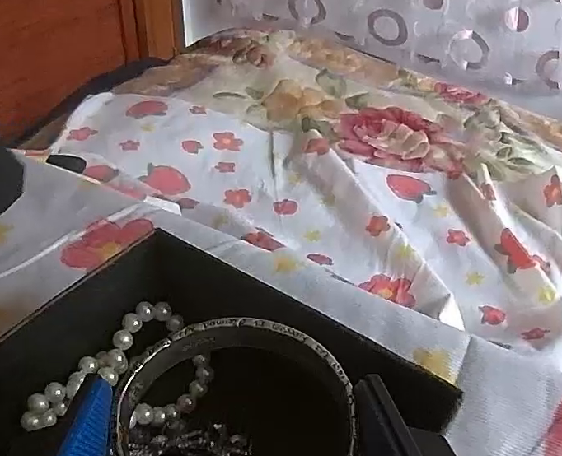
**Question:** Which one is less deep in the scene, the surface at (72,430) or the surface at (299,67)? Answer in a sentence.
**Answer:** The surface at (72,430) is nearer.

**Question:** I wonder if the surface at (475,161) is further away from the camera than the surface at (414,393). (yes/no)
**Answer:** Yes.

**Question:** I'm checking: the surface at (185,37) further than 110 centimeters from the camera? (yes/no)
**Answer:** Yes.

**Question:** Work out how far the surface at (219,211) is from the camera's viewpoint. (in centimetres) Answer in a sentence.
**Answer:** I'd say 63.7 centimeters.

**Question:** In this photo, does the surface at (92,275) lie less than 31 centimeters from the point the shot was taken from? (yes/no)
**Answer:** Yes.

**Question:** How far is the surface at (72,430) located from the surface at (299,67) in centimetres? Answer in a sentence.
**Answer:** The distance is about 111.1 centimeters.

